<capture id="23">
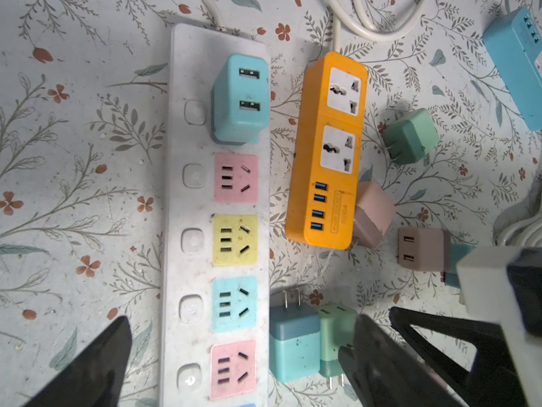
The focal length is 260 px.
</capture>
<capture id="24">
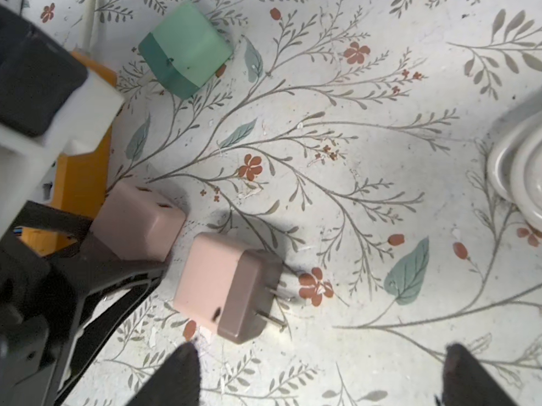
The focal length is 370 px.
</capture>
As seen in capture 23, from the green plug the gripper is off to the left.
